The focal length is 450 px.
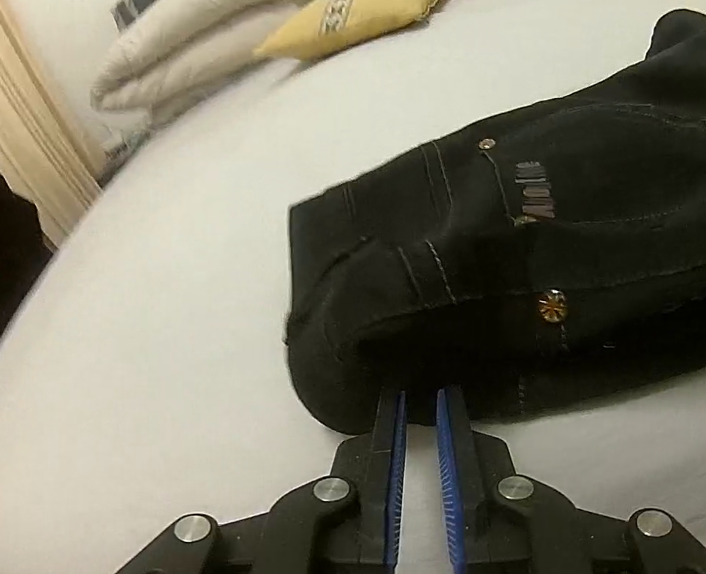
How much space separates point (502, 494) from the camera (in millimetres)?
74

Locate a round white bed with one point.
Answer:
(151, 326)

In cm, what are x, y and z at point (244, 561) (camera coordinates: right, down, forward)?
(-2.0, 4.6, 6.6)

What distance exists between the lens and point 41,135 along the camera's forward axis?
2.11 meters

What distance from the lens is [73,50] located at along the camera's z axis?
2125mm

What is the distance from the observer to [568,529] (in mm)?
62

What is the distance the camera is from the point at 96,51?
2.14m

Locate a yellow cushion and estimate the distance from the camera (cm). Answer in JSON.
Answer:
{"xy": [354, 12], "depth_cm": 97.4}

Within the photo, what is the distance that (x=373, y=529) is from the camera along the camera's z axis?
7.1cm

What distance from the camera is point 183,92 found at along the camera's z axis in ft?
5.31

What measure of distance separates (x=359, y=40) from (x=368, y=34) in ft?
0.11

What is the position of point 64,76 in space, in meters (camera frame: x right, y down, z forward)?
(-1.909, -1.330, 2.251)

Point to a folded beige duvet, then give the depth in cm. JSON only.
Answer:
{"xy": [208, 26], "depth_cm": 144.2}

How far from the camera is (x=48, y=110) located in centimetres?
217.3
